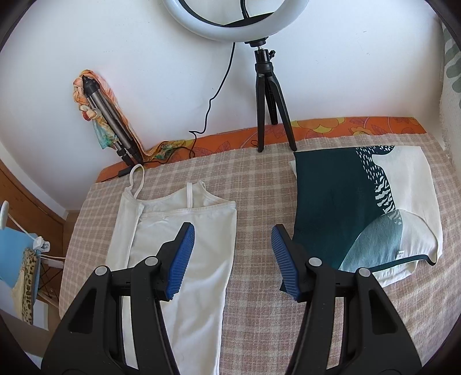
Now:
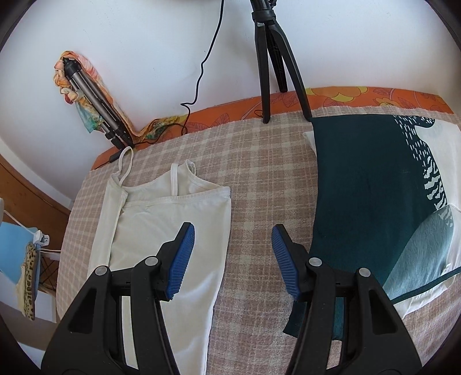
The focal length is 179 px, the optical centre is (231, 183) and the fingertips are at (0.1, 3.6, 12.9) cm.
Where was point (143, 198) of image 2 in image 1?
[160, 210]
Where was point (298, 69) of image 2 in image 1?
[287, 112]
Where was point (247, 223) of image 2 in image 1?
[248, 227]
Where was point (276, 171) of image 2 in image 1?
[268, 190]
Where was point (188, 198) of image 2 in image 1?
[203, 210]
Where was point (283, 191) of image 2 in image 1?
[273, 204]
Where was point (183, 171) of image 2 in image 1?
[198, 189]
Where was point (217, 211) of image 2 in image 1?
[226, 219]
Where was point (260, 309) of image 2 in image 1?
[260, 287]
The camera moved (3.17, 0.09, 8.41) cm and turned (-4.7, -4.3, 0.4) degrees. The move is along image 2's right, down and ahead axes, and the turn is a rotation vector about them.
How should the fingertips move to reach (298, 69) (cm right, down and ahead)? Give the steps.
In image 1: (287, 112)
Lens distortion: too large to triangulate
Depth ≈ 20.3 cm
Right of the camera ≈ 9.4 cm
Down from the camera ≈ -16.1 cm
From the fingertips = (right, down, depth) - fingertips = (9.4, -16.1, 20.3) - (0.1, 3.6, 12.9) = (9.3, -19.7, 7.4) cm
Would the fingertips close on that exact spot? no
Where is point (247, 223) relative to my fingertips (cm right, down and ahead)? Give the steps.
In image 1: (248, 227)
Lens distortion: small
Without the rotation = (248, 227) rotated by (4.7, 4.3, -0.4) degrees = (262, 212)
Disparity in x = 262 - 247 = 15 px
Pixels from centre = 262 - 231 = 31 px
Depth = (focal length × move right - pixels from centre × move ahead) / disparity = (179 × 3.17 - 31 × 8.41) / 15 = (567.43 - 260.71) / 15 = 306.72 / 15 = 20.4 cm
Right of the camera = (x - centre x) × depth / focal length = (247 - 231) × 20.4 / 179 = 1.8 cm
Down from the camera = (y - centre y) × depth / focal length = (223 - 183) × 20.4 / 179 = 4.6 cm
From the fingertips = (right, down, depth) - fingertips = (1.8, 4.6, 20.4) - (0.1, 3.6, 12.9) = (1.7, 1.0, 7.5) cm
Would the fingertips close on that exact spot? no
